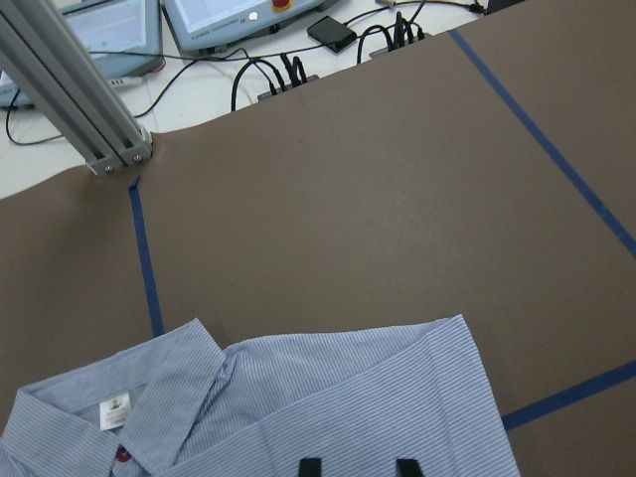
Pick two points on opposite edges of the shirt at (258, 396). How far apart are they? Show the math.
Real span: about 38.4 cm
Endpoints: (15, 398), (491, 395)
Apparent span = sqrt((491 - 15)^2 + (398 - 395)^2) = 476 px
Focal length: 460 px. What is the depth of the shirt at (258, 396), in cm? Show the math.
Depth = focal length * real span / apparent span = 460 * 38.4 / 476 = 37.1 cm
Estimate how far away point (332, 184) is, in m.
0.455
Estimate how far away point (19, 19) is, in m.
0.355
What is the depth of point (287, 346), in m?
0.376
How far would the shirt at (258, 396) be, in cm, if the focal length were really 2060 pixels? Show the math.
Depth = focal length * real span / apparent span = 2060 * 38.4 / 476 = 166.2 cm
